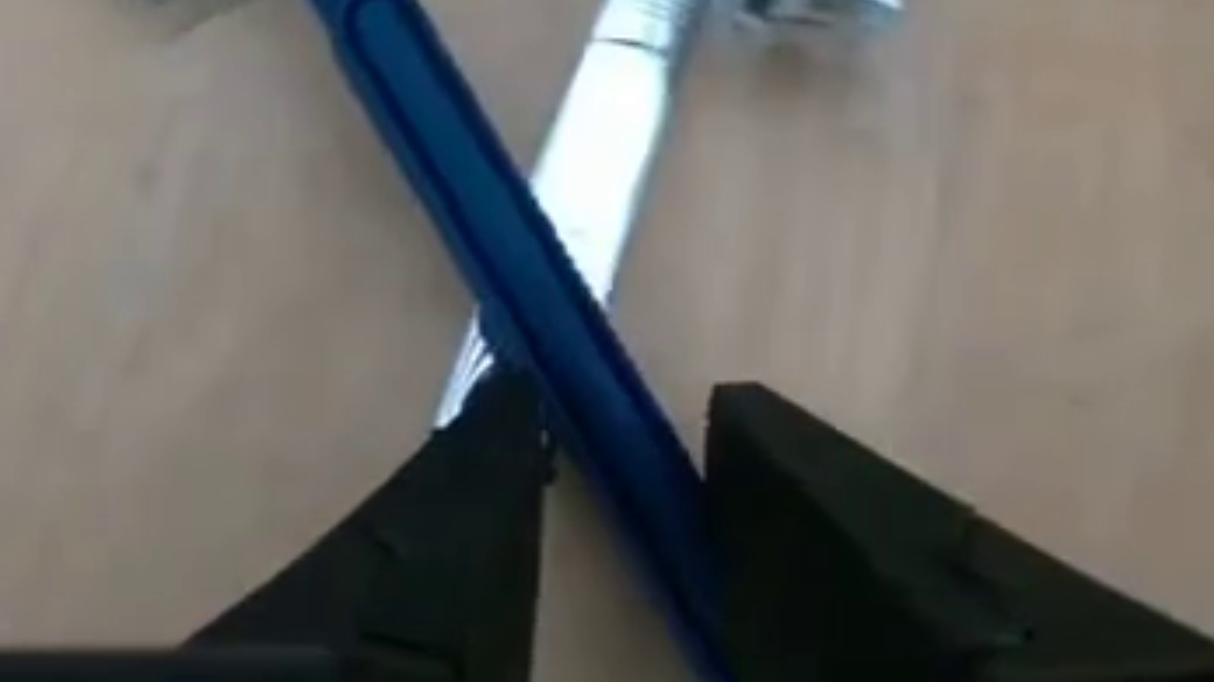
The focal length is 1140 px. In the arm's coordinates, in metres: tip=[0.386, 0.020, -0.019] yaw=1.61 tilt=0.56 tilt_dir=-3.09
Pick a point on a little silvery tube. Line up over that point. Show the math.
Little silvery tube: at (589, 155)
Going straight down, the gripper lands at: (614, 417)
Offset right in the image ≈ -0.003 m
Offset up in the image ≈ 0.023 m
Image right, in the arm's axes = (cos(yaw), sin(yaw)) = (cos(1.61), sin(1.61)) = (-0.039, 0.999)
Image up, in the arm's axes = (-sin(yaw), cos(yaw)) = (-0.999, -0.039)
Move = offset right * image right + offset up * image up = -0.003 * (-0.039, 0.999) + 0.023 * (-0.999, -0.039) = (-0.023, -0.004) m
Goal = tip + move = (0.386, 0.020) + (-0.023, -0.004) = (0.363, 0.016) m
Length of the move = sqrt((-0.023)^2 + (-0.004)^2) = 0.023 m
Lined up before moving (within 0.02 m)? 0.023 >= 0.02, so no
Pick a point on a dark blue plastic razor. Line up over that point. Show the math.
Dark blue plastic razor: at (369, 26)
Going straight down, the gripper lands at: (614, 417)
Offset right in the image ≈ -0.023 m
Offset up in the image ≈ 0.033 m
Image right, in the arm's axes = (cos(yaw), sin(yaw)) = (cos(1.61), sin(1.61)) = (-0.039, 0.999)
Image up, in the arm's axes = (-sin(yaw), cos(yaw)) = (-0.999, -0.039)
Move = offset right * image right + offset up * image up = -0.023 * (-0.039, 0.999) + 0.033 * (-0.999, -0.039) = (-0.032, -0.024) m
Goal = tip + move = (0.386, 0.020) + (-0.032, -0.024) = (0.354, -0.004) m
Length of the move = sqrt((-0.032)^2 + (-0.024)^2) = 0.040 m
Lined up before moving (within 0.02 m)? 0.040 >= 0.02, so no
